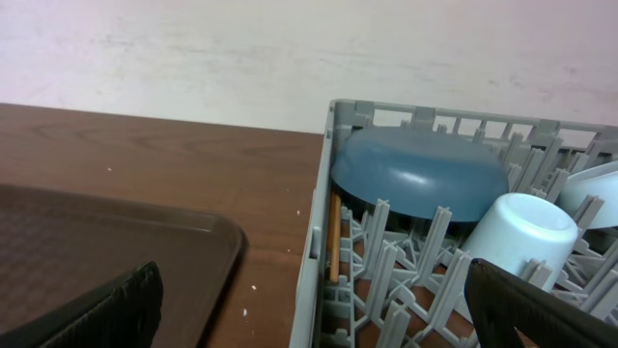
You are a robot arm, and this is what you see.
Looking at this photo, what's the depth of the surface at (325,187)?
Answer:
27.2 centimeters
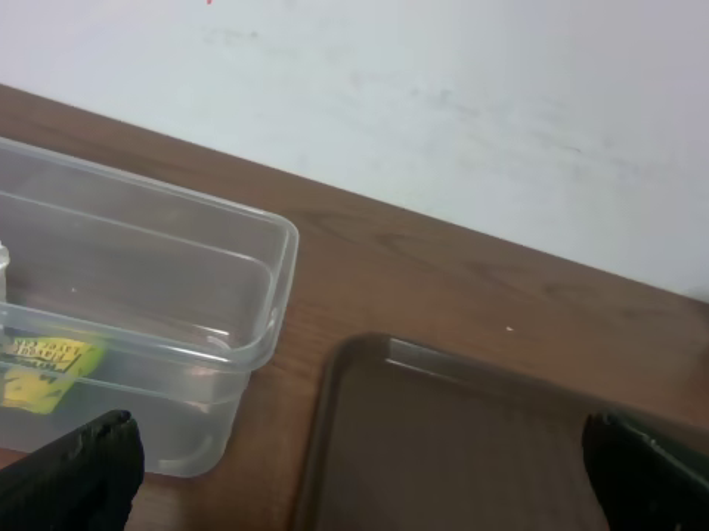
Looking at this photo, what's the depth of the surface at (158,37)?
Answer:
54.0 centimeters
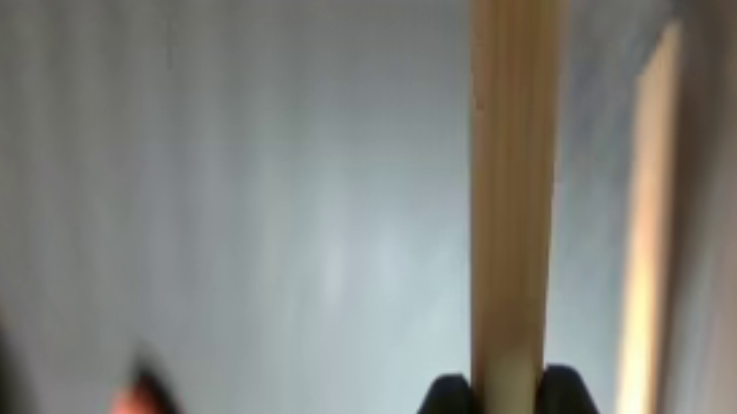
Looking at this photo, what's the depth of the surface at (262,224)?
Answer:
26.7 centimeters
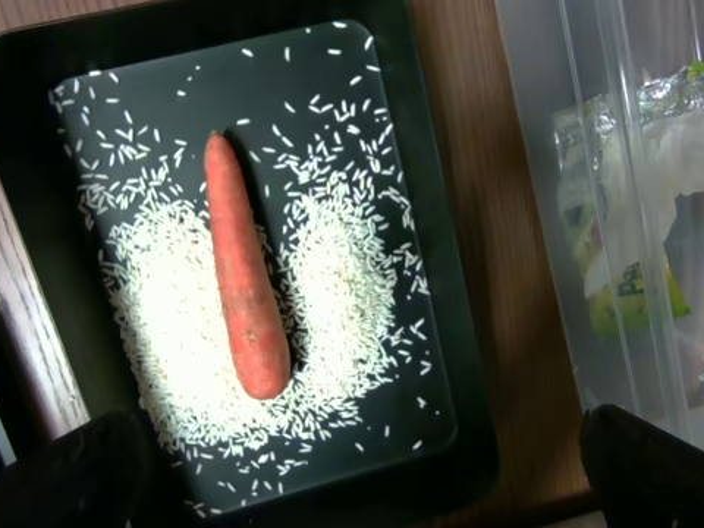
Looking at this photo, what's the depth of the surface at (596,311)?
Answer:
25.3 centimeters
